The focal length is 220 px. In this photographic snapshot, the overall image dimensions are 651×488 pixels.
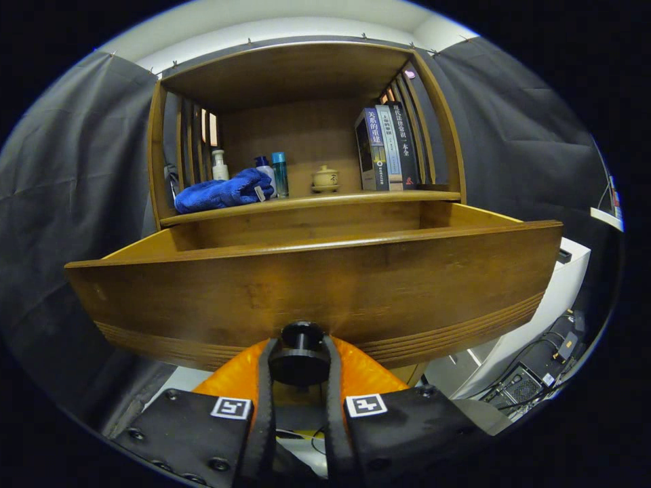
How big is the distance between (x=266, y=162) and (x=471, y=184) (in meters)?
1.14

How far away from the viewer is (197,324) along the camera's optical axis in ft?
0.49

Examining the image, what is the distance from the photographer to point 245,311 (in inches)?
5.88

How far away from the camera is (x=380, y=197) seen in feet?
1.12

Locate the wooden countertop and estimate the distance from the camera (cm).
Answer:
(335,198), 34.2 cm

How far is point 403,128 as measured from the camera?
1.540ft

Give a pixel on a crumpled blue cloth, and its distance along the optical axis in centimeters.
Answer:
[224,192], 36.5 centimeters

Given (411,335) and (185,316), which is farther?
(411,335)

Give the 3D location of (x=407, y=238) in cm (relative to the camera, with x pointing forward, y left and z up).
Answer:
(14.7, -5.7, 0.5)

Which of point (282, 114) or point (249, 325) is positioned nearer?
point (249, 325)

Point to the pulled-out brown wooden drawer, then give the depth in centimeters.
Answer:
(314,285), 14.9 centimeters

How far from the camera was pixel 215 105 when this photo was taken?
0.51 meters

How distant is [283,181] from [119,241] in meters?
0.79

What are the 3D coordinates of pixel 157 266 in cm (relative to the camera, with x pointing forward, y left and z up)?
(13.5, 12.8, -1.8)

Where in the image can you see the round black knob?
(300,354)

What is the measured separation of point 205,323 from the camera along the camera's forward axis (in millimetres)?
149

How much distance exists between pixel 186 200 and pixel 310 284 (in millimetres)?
377

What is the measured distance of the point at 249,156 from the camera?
2.146 feet

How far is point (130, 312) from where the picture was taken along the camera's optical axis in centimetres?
14.0

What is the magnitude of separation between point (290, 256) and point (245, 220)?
0.30 meters

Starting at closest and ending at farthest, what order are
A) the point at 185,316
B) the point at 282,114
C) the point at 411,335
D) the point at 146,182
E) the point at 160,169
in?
the point at 185,316 → the point at 411,335 → the point at 160,169 → the point at 282,114 → the point at 146,182
